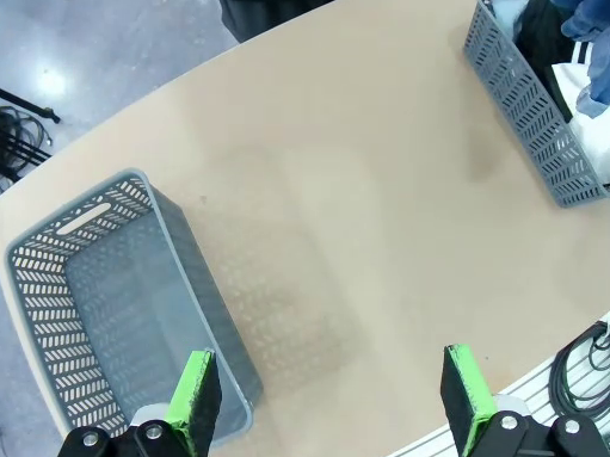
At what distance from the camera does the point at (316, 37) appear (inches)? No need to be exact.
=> about 23 in
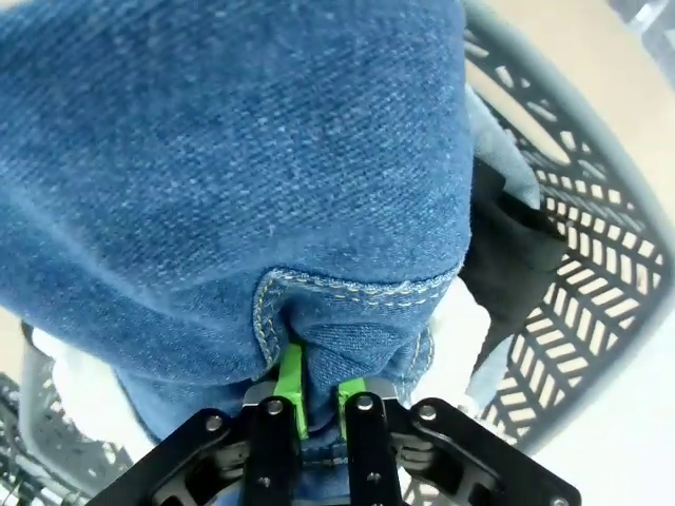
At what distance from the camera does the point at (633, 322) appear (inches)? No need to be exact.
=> about 5 in
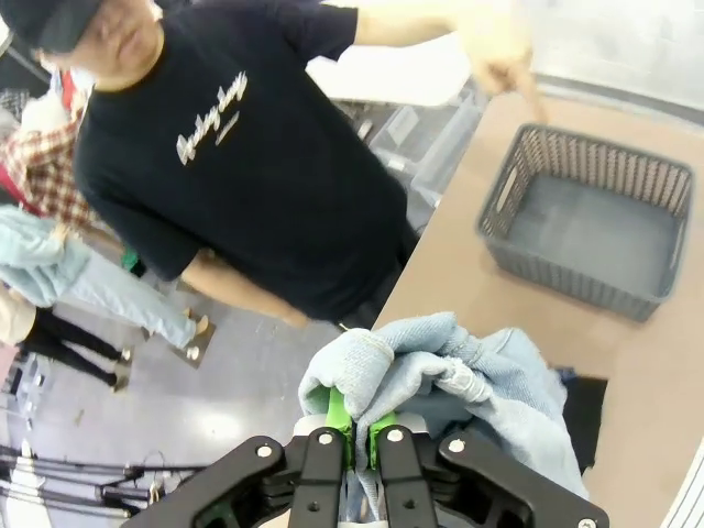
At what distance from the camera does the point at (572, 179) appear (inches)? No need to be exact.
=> about 25 in
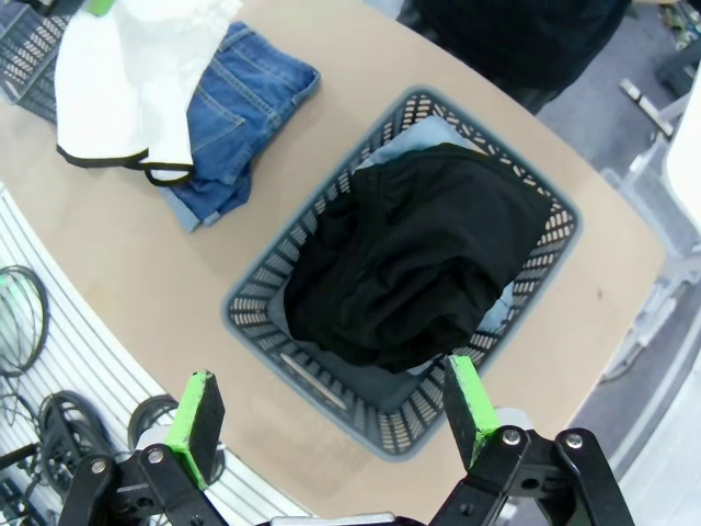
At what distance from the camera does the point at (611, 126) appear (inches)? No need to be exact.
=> about 55 in
